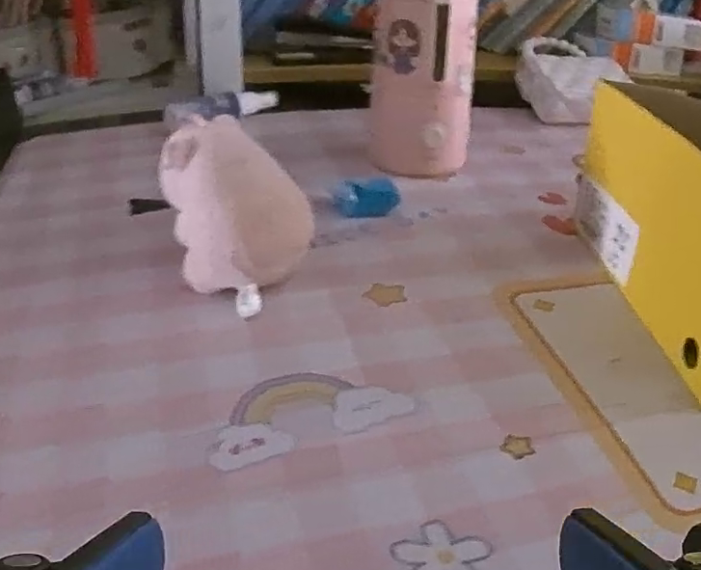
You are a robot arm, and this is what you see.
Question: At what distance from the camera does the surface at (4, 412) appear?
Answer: The estimated depth of the surface at (4, 412) from the camera is 33.1cm.

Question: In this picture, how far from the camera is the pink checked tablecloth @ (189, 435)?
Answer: The pink checked tablecloth @ (189, 435) sits 32.4cm from the camera.

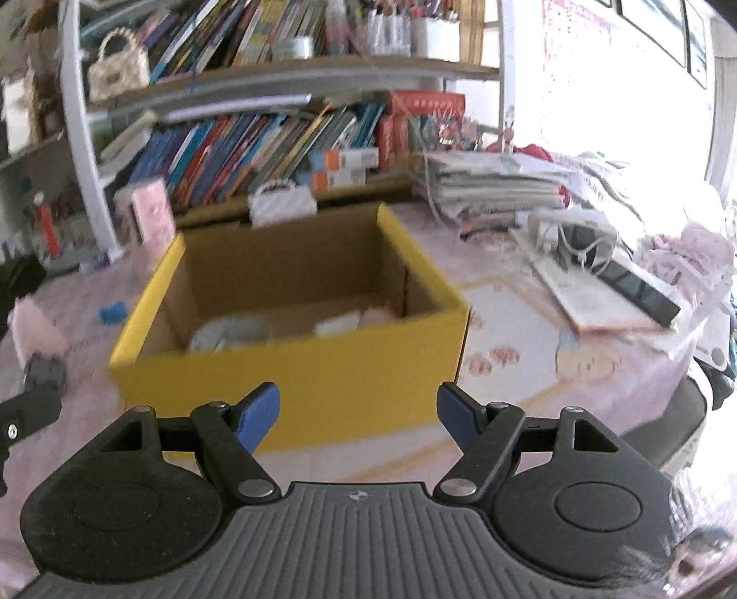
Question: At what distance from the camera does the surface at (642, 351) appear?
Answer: The estimated depth of the surface at (642, 351) from the camera is 31.3cm.

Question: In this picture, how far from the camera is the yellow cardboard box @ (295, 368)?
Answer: The yellow cardboard box @ (295, 368) sits 20.0cm from the camera.

